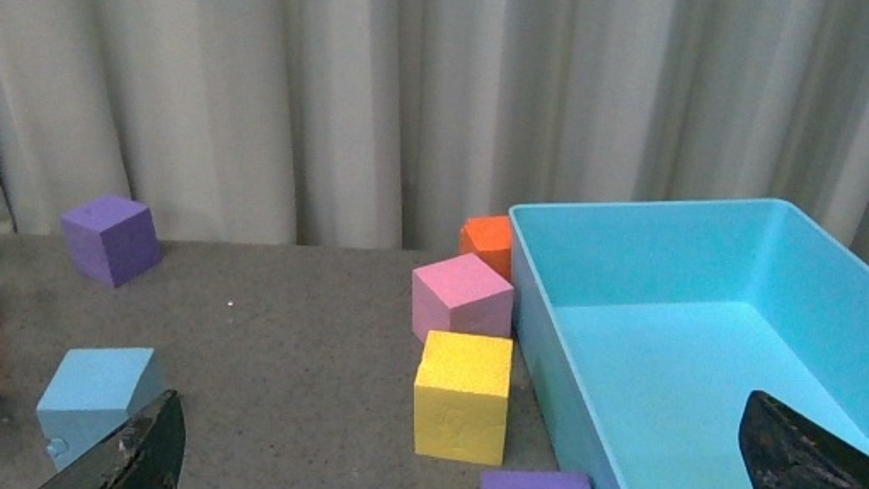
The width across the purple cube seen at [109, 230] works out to 0.083 metres.
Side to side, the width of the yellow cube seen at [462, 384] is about 0.058 metres.
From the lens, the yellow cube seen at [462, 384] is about 0.433 metres away.
